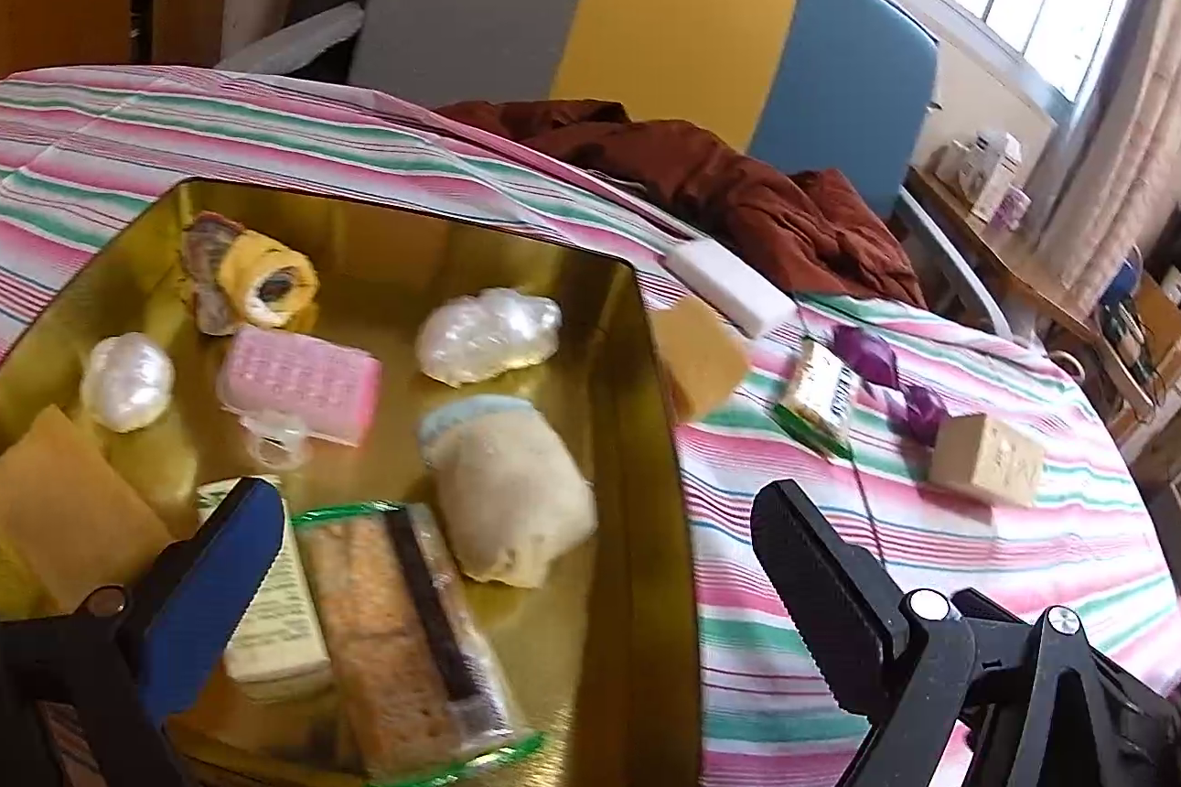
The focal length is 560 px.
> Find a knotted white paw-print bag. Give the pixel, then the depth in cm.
Not visible
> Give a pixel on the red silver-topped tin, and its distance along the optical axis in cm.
No red silver-topped tin visible
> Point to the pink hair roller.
305,386
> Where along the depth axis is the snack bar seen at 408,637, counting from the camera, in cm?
15.6 centimetres
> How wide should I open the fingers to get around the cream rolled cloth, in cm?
5.6 centimetres
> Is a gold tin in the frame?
Yes
